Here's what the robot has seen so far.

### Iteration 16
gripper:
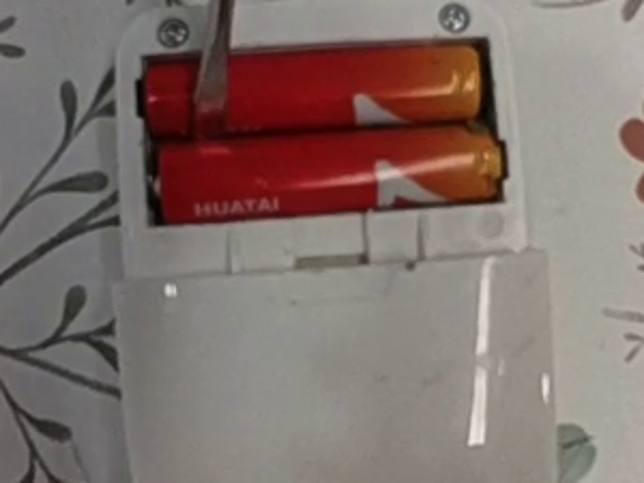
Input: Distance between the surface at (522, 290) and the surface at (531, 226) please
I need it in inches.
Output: 0.8 inches
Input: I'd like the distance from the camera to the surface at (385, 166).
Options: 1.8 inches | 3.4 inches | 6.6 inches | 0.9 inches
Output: 3.4 inches
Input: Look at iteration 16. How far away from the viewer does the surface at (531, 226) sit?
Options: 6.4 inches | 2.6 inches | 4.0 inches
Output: 4.0 inches

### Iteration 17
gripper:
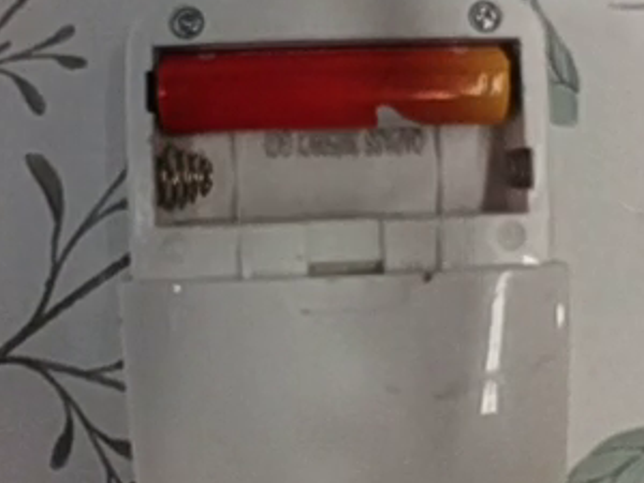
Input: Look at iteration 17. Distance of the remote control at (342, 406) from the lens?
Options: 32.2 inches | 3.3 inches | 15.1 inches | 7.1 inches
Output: 3.3 inches

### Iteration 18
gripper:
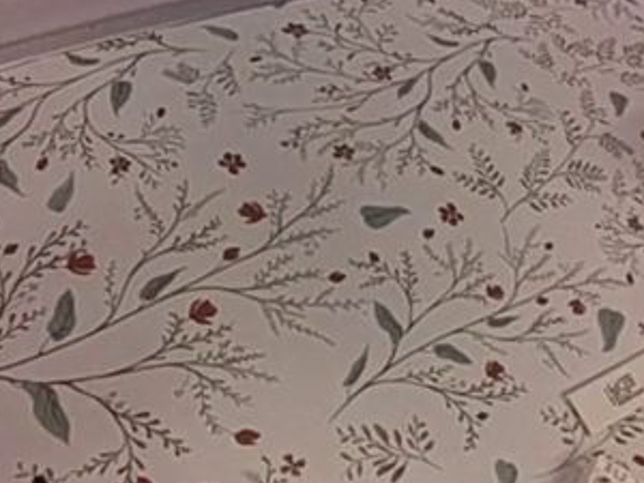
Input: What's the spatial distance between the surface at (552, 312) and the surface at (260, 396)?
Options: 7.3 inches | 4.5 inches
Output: 7.3 inches
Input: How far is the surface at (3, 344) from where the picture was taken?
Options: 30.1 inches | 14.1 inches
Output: 14.1 inches
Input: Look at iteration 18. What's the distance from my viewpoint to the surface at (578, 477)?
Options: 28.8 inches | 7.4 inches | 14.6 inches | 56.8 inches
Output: 14.6 inches
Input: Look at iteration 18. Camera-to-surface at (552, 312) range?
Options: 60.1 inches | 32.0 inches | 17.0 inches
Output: 17.0 inches
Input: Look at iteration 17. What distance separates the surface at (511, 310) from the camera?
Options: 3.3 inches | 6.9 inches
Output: 3.3 inches
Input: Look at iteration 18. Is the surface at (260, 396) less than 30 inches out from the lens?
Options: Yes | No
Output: Yes
